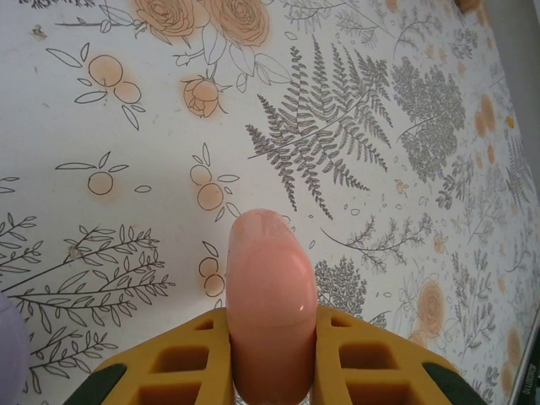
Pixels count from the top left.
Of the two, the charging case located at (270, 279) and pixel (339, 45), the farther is pixel (339, 45).
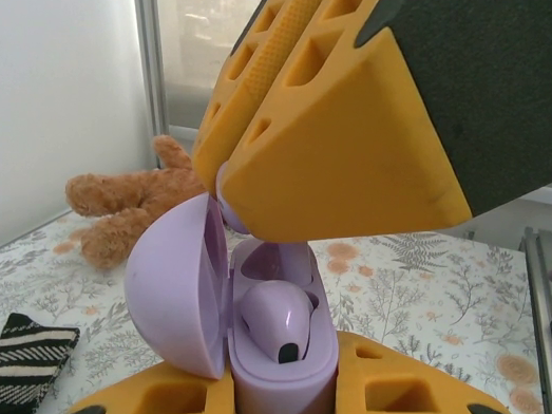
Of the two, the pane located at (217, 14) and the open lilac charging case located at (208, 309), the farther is the pane.
